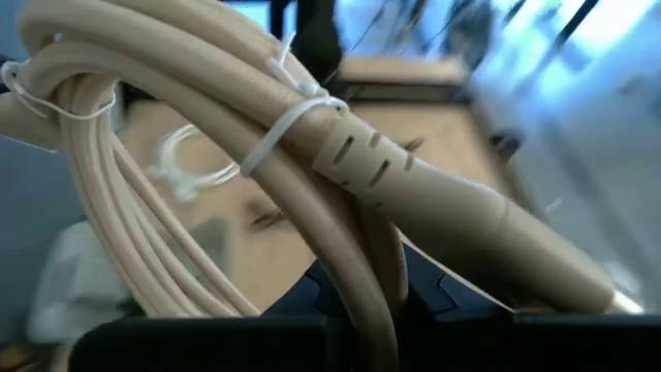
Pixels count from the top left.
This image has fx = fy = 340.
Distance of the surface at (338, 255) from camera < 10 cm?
yes
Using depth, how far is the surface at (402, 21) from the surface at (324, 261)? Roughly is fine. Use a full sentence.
As the crow flies, the surface at (402, 21) to the surface at (324, 261) is 307 cm.
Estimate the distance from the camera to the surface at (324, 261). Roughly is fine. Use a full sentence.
Measured from the camera, the surface at (324, 261) is 7 cm away.
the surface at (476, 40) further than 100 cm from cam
yes
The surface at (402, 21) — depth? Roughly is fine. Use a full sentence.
Measured from the camera, the surface at (402, 21) is 275 cm away.
